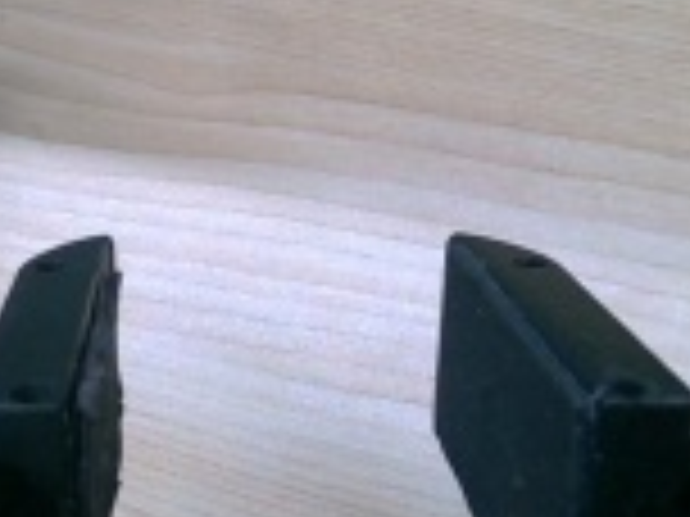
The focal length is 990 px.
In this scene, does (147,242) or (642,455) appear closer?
(642,455)

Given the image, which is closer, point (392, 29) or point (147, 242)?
point (147, 242)

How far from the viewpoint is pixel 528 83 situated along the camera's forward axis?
0.253 m

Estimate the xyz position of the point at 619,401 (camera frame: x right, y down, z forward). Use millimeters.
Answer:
(19, 10, 74)

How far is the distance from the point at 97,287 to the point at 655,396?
0.049m

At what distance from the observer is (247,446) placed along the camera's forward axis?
0.675ft

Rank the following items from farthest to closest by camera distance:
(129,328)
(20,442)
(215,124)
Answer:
(215,124)
(129,328)
(20,442)

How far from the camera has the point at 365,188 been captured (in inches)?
9.35

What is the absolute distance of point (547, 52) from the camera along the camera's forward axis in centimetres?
25.7

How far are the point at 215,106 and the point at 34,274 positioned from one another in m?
0.160

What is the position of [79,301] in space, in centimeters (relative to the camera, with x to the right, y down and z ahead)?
(-2.4, 0.4, 8.8)

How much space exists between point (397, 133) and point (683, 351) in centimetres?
8.1

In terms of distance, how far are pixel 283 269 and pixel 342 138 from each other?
39 millimetres

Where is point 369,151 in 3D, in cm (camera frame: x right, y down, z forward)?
(0.5, -2.6, 24.2)

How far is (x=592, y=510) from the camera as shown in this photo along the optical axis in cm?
7.6

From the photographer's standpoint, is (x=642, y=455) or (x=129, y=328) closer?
(x=642, y=455)

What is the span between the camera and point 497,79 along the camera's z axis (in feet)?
0.830

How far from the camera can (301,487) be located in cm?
20.2

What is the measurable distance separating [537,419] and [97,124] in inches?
7.46

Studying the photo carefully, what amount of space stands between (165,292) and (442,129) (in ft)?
0.258

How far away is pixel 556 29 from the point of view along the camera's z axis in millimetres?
261

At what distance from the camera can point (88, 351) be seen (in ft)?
0.267

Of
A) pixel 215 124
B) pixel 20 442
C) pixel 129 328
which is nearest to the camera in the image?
pixel 20 442
